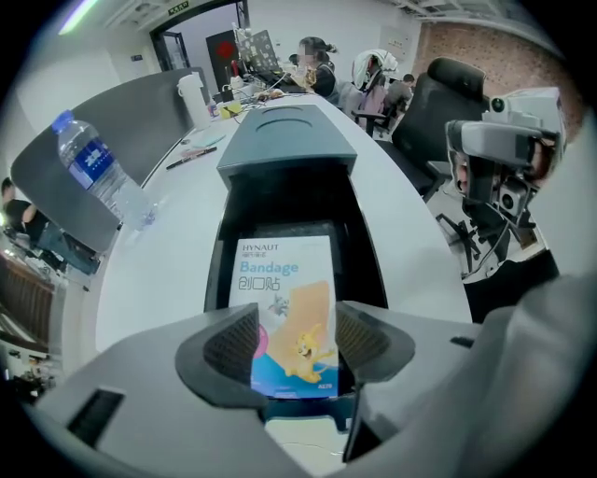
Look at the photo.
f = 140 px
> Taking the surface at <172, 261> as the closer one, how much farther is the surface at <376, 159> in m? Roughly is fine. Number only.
0.09
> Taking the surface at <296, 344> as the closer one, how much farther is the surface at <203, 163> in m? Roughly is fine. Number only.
0.17
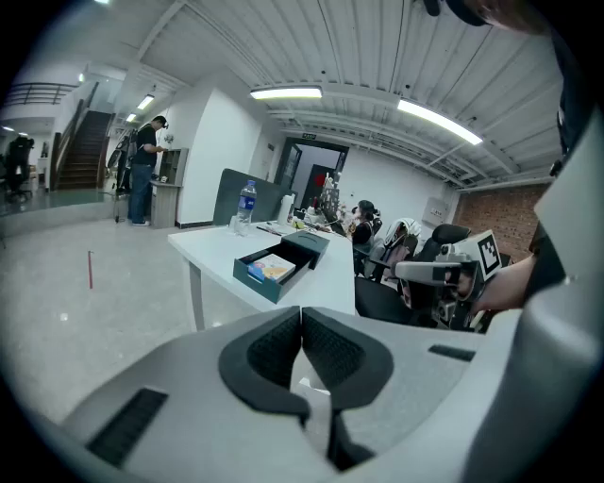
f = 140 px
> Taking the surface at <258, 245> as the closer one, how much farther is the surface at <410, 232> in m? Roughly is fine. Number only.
0.87
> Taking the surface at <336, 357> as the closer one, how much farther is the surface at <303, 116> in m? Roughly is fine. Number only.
2.56
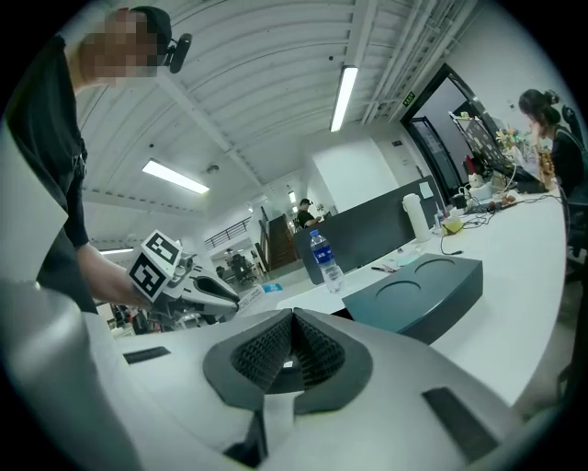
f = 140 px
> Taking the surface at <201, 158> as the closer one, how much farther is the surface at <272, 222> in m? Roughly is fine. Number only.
2.14
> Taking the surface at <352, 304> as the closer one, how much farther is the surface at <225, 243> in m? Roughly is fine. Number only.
3.40
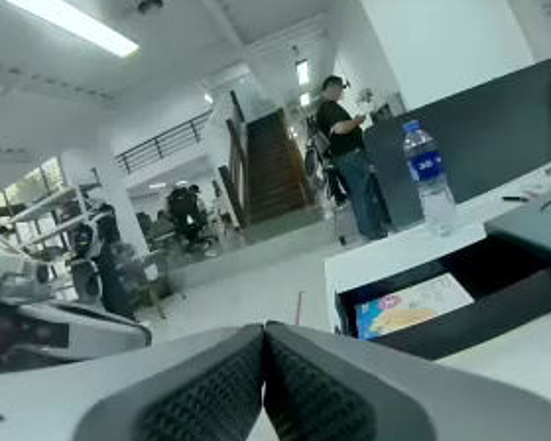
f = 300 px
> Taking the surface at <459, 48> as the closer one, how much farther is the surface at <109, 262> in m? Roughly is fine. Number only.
0.52
